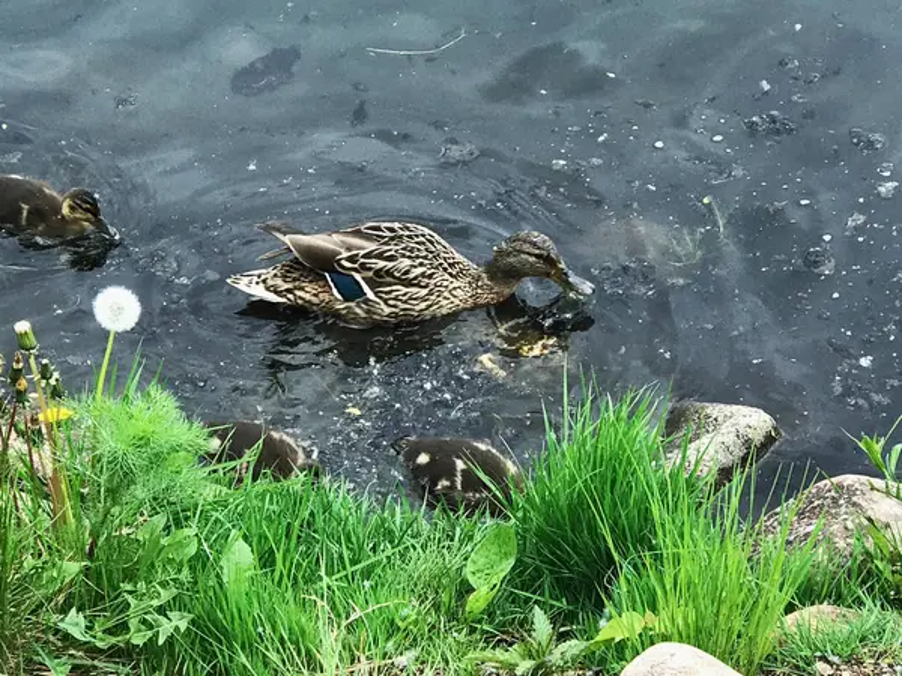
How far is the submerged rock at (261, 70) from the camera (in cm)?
724.2
